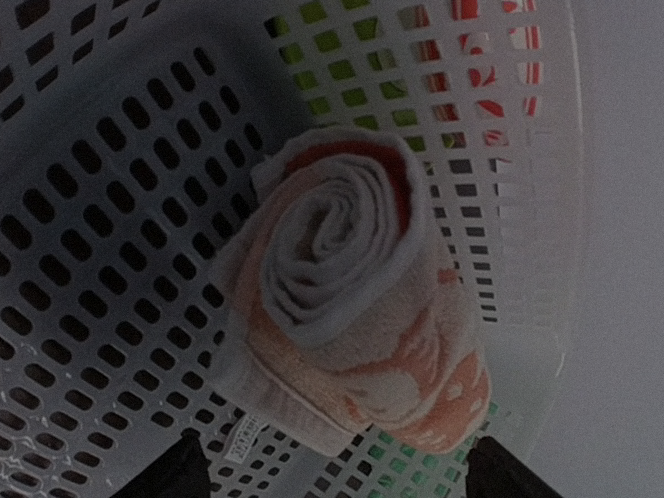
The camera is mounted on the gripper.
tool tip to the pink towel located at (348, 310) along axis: 1.4 cm.
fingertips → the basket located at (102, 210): 9.6 cm.
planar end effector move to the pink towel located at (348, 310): 0.2 cm right / 4.0 cm up.
